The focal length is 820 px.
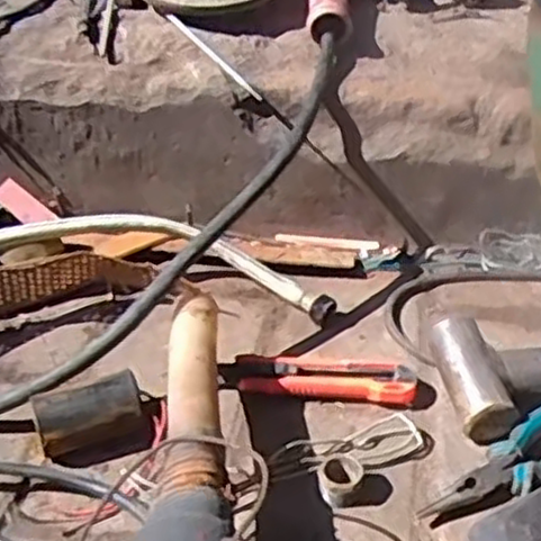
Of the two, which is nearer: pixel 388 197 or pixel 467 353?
pixel 467 353

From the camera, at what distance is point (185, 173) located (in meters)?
0.742

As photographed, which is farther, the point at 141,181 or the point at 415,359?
the point at 141,181

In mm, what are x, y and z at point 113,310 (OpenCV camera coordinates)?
(-125, 32, 692)

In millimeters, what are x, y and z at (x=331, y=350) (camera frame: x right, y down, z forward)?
(49, 63, 652)

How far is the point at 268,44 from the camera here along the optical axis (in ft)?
2.475

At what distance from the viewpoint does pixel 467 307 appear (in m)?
0.698

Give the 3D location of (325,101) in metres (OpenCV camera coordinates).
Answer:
(0.049, -0.147, 0.711)

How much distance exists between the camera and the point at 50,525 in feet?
1.703

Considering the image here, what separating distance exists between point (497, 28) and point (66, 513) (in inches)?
23.46

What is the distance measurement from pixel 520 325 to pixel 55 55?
0.464 metres

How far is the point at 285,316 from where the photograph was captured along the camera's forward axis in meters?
0.686

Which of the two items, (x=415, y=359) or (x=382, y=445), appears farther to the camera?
(x=415, y=359)

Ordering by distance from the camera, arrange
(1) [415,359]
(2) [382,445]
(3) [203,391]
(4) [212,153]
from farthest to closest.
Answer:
(4) [212,153], (1) [415,359], (2) [382,445], (3) [203,391]

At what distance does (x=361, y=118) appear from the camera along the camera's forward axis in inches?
28.19

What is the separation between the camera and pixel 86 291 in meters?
0.699

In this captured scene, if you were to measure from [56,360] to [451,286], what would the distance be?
329mm

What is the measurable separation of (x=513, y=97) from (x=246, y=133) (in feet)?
0.800

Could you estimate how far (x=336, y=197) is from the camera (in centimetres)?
74.2

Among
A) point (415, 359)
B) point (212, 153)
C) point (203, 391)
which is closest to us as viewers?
point (203, 391)

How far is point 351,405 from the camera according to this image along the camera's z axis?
0.599 metres

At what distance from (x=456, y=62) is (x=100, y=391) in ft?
1.442

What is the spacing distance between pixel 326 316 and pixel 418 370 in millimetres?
88
